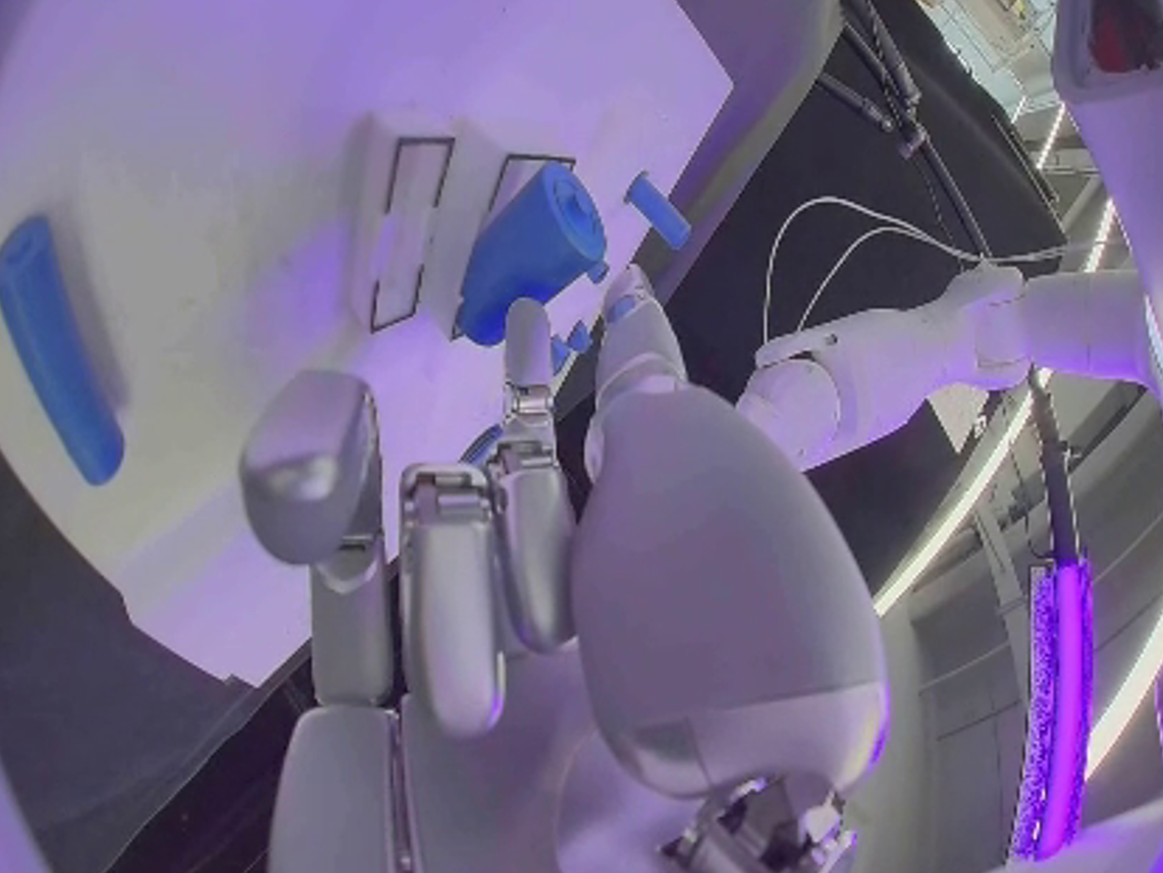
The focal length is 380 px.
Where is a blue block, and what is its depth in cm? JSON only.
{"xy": [552, 234], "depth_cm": 11.1}
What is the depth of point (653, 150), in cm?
21.2
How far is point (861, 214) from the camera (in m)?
0.561
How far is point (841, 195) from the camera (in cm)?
56.2
